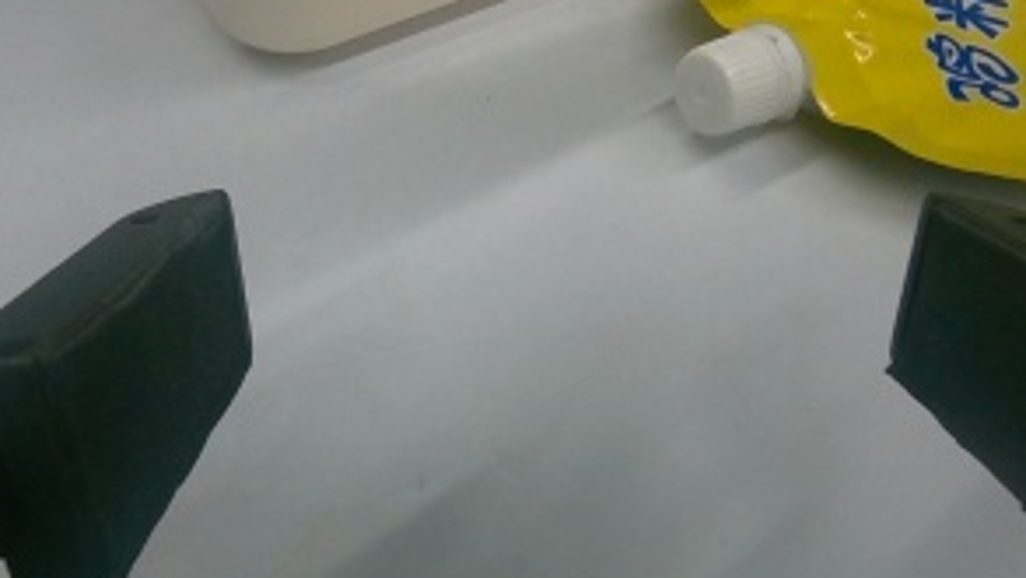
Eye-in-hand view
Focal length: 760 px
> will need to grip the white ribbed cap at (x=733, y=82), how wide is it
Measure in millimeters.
28 millimeters wide.
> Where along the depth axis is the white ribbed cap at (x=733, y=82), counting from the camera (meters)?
I'd estimate 0.158 meters.
